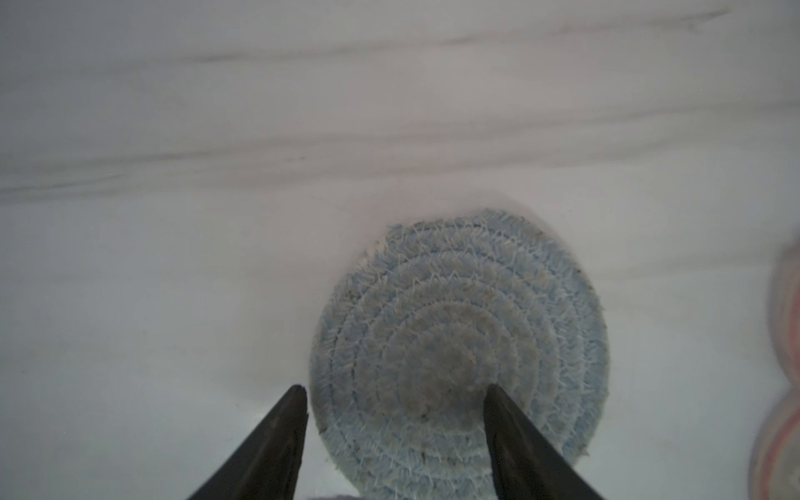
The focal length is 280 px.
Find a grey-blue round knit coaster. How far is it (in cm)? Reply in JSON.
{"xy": [458, 328], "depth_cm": 10.4}
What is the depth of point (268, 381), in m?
0.11
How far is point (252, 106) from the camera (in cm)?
10.2
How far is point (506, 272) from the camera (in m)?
0.10
